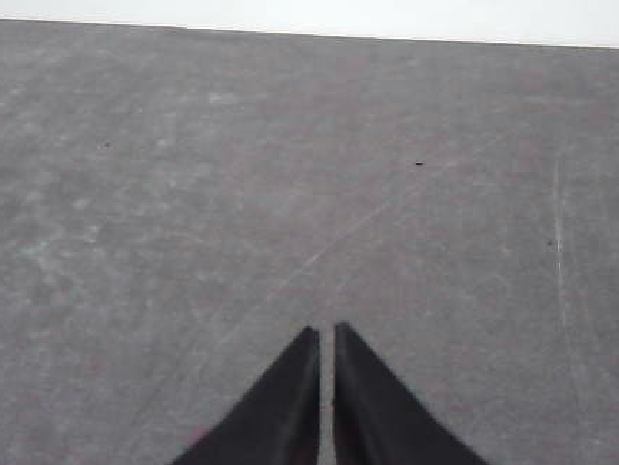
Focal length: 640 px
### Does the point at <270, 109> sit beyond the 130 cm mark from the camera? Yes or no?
No

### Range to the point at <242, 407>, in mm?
94 mm

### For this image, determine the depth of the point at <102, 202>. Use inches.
16 in

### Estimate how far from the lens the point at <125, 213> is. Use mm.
395 mm

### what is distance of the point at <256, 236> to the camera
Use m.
0.38 m

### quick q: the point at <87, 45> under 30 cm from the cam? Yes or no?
No

